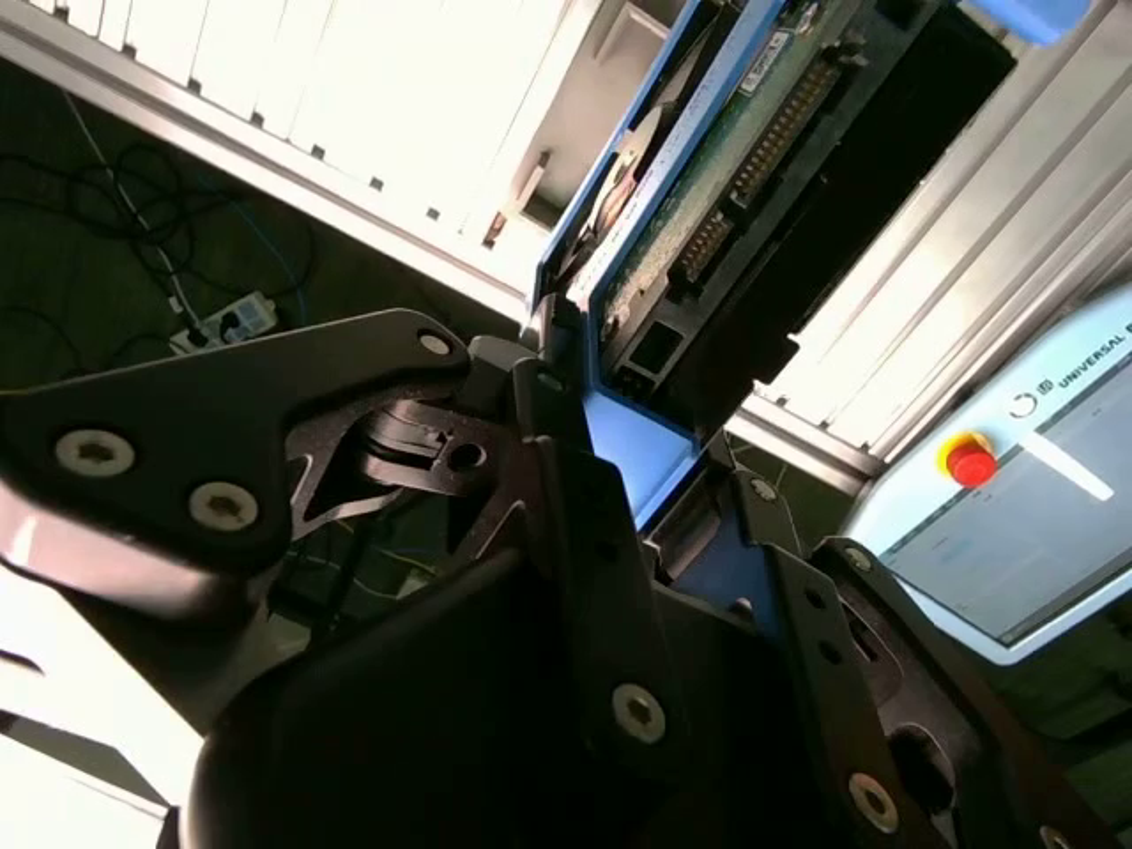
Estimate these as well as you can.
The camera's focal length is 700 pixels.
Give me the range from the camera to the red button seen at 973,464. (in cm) Roughly 47.0 cm
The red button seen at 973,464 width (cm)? Roughly 3.0 cm
